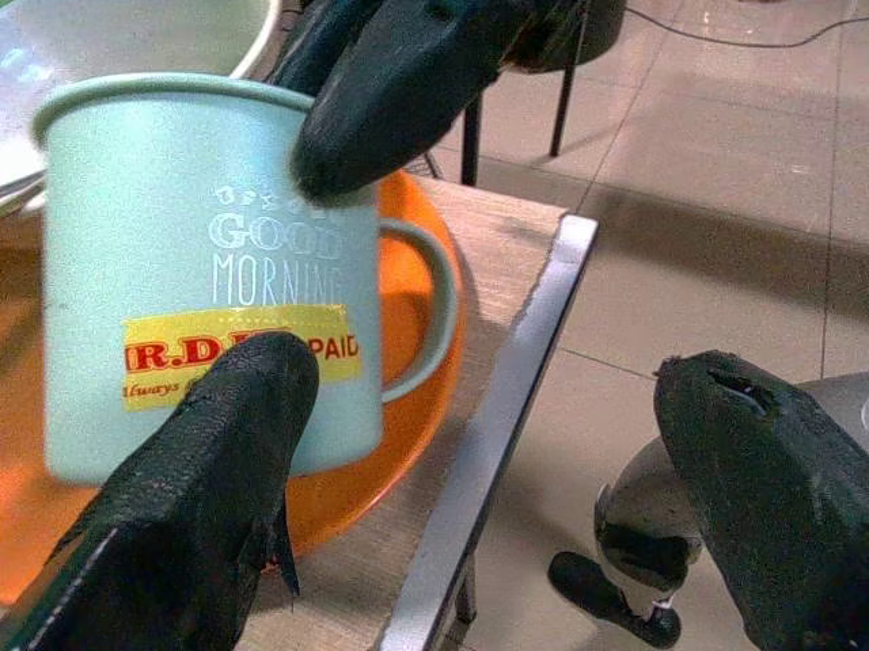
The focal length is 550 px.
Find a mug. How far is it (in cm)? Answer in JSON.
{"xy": [185, 244], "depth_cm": 10.6}
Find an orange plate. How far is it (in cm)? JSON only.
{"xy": [327, 501], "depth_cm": 16.5}
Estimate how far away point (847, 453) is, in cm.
6.5
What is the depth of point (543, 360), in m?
0.20
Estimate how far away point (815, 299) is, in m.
1.08
